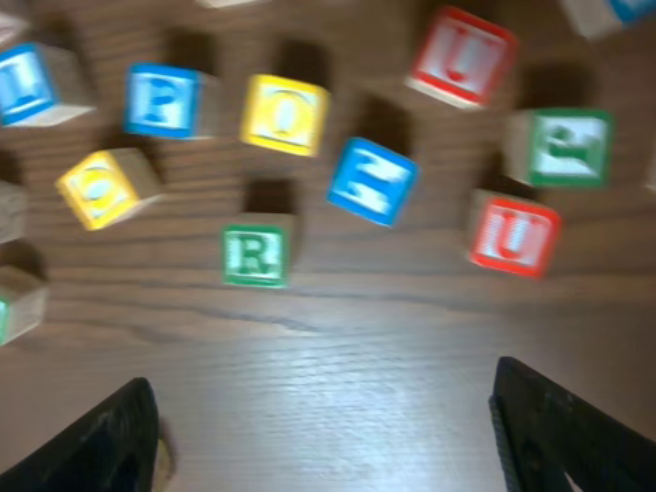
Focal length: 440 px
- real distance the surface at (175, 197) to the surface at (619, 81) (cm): 22.1
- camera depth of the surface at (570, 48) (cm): 20.0
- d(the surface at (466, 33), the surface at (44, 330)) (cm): 28.1
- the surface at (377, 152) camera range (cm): 19.0
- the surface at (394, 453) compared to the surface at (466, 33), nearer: surface at (466, 33)
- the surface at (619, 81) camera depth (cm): 20.2
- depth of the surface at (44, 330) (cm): 26.5
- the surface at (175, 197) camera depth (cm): 23.6
